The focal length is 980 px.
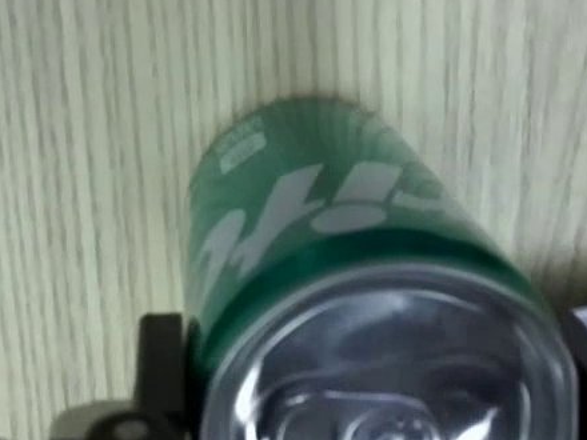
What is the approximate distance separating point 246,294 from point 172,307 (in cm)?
11.1

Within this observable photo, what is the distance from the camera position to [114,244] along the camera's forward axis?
244mm

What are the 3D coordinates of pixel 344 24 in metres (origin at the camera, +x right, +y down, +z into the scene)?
(0.011, -0.046, 0.235)

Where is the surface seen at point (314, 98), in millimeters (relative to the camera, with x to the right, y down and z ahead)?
(4, -29, 235)

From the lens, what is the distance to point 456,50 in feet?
0.79

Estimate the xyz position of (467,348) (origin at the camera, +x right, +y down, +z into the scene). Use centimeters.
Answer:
(2.4, 1.8, 14.2)

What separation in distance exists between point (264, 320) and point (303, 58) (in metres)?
0.11

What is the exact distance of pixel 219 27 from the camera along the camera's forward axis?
232 mm

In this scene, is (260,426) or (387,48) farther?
(387,48)

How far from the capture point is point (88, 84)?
9.14 inches

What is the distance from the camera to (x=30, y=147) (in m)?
0.23

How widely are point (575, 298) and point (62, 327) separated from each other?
13.3 cm

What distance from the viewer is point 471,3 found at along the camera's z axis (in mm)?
237

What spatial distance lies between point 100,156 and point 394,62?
7.4 cm

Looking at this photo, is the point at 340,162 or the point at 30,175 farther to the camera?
the point at 30,175

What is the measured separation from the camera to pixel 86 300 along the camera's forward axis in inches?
9.73

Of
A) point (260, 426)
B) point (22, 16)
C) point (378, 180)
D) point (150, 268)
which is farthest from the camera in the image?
point (150, 268)

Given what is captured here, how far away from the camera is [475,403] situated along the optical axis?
144 millimetres

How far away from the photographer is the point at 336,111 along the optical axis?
0.22m

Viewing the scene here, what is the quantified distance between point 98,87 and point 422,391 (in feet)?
0.41

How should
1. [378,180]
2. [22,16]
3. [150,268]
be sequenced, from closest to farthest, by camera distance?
[378,180] < [22,16] < [150,268]

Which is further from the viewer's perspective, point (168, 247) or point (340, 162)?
point (168, 247)

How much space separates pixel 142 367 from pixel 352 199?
0.04 metres
